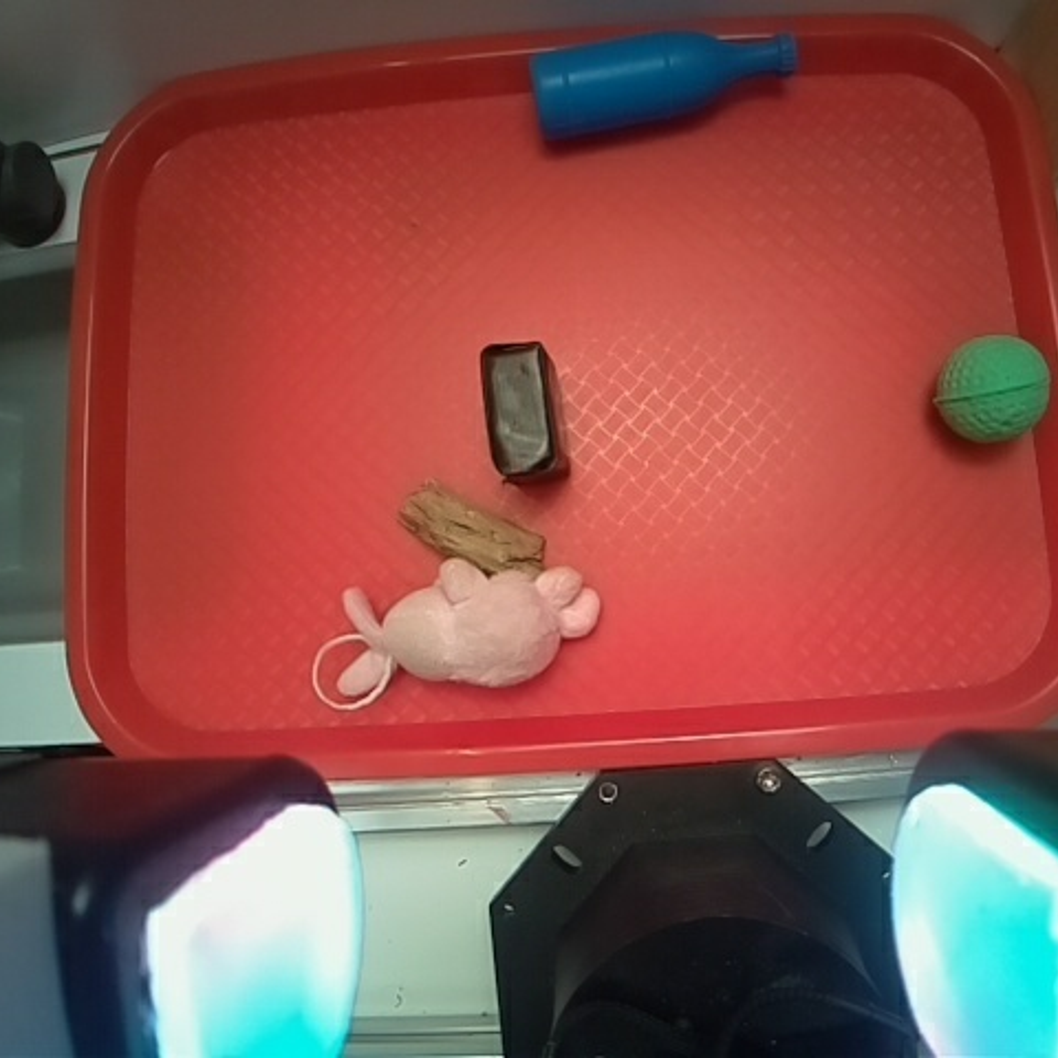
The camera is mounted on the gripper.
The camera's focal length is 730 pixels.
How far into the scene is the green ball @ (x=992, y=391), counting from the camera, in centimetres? Close to 27.1 cm.
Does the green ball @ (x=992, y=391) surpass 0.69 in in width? Yep
